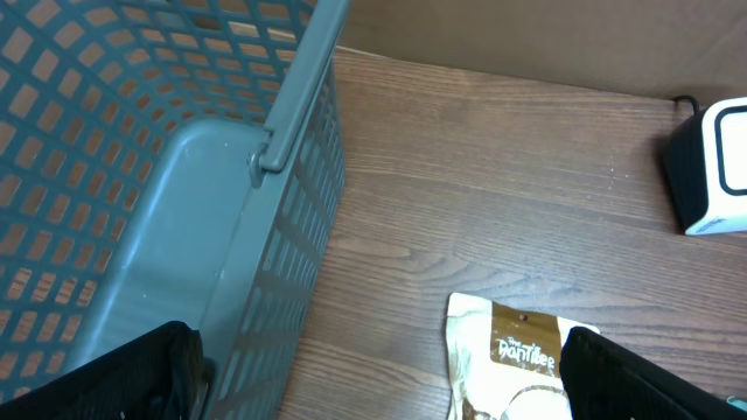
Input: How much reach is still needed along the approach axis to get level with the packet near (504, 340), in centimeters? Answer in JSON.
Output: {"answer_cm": 20.5}
